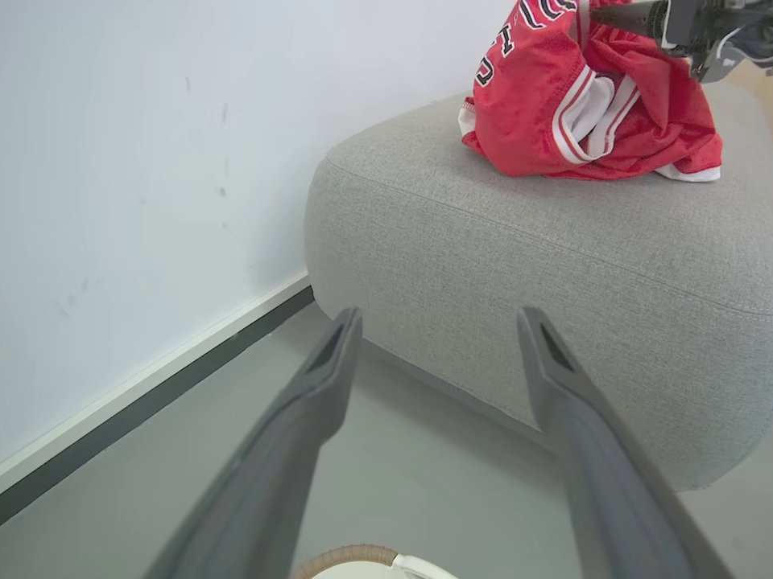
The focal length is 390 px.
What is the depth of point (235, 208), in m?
0.512
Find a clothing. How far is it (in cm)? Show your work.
Location: (584, 109)
Endpoints: (473, 87), (702, 91)
Size in the image = sqrt((702 - 473)**2 + (91 - 87)**2) = 229 px
True size ~ 20.1 cm
Depth = focal length * true size / size in the image = 390 * 20.1 / 229 = 34.2 cm
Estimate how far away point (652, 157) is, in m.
0.359
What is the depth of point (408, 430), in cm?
53.0
